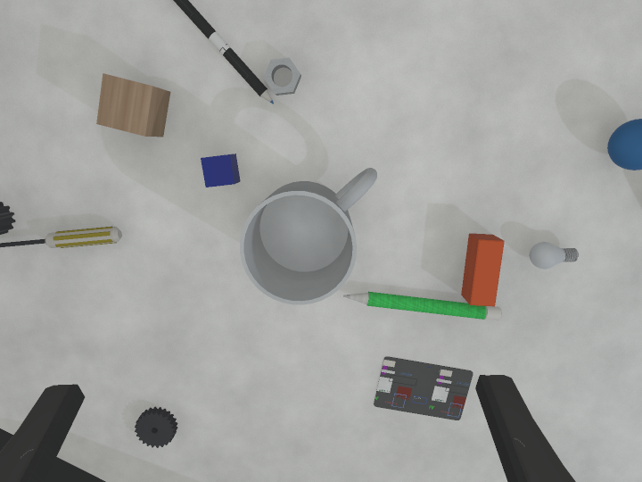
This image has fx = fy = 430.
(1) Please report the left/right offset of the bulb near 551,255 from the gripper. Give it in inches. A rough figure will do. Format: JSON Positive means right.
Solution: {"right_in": 8}
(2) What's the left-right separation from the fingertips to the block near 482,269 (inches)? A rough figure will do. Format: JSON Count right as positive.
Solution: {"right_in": 6}
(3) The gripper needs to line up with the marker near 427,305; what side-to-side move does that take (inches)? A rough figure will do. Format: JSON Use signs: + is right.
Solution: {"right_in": 4}
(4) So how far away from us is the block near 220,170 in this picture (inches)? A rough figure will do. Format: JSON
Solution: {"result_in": 14}
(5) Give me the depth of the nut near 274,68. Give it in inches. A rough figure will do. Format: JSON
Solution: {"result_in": 13}
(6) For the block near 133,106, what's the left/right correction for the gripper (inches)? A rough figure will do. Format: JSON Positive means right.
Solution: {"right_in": -5}
